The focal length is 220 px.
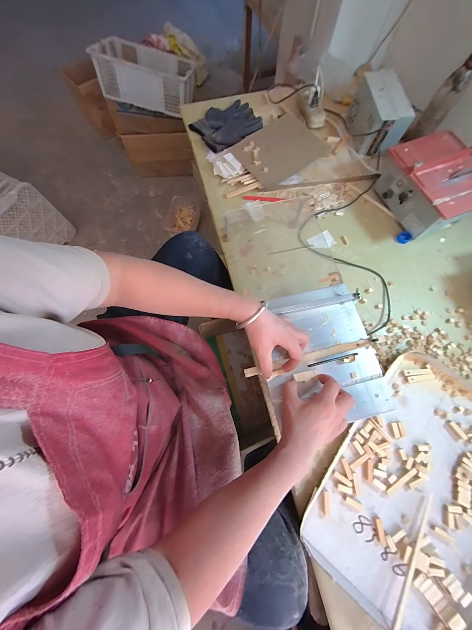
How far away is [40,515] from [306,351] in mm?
403

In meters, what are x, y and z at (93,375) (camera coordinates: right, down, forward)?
(-0.159, 0.067, 0.242)

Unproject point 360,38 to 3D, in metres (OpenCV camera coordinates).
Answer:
(0.428, -0.945, 0.741)

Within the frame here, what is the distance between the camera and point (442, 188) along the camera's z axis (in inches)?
20.29

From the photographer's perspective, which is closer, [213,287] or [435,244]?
[213,287]

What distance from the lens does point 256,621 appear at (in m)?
0.31

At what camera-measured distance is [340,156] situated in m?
0.68

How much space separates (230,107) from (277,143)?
0.21m

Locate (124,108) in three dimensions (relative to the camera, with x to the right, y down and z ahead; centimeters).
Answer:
(-52.8, -97.9, 102.6)

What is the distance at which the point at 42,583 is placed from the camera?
15.8 cm

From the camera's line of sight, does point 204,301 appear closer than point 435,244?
Yes

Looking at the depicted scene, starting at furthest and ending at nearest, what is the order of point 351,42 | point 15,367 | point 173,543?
1. point 351,42
2. point 173,543
3. point 15,367

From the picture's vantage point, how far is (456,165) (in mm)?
533

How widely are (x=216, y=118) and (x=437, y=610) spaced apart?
1.27m

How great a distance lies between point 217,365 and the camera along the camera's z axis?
562 mm

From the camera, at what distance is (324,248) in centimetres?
60.4

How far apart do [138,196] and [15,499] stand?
1.68m

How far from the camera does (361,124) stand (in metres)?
0.64

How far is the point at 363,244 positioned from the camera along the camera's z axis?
0.61m

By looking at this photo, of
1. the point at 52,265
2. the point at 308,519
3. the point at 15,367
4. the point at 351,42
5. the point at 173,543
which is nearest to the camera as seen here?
the point at 15,367

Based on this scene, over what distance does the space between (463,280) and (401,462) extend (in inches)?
19.66

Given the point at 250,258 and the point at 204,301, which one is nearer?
the point at 204,301

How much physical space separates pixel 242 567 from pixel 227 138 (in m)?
1.01
